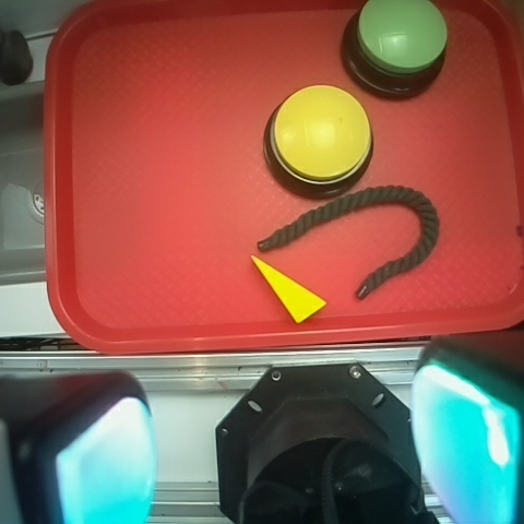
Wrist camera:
the yellow button broader than 4.6 cm Answer: yep
Estimate depth: the yellow button. Give it in cm. Answer: approx. 26.7 cm
